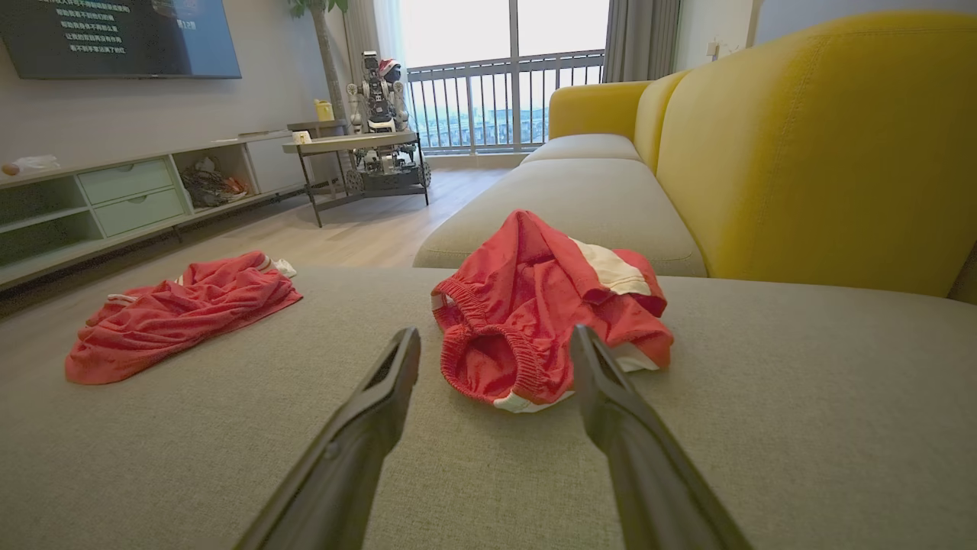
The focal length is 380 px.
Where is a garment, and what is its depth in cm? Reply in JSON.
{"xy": [540, 281], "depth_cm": 32.6}
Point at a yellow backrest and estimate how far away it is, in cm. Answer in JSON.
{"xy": [819, 150], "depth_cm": 48.4}
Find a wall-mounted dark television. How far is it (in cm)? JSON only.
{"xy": [150, 25], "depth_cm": 202.6}
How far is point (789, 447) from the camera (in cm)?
23.5
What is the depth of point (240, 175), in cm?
246.2
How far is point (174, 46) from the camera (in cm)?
216.7
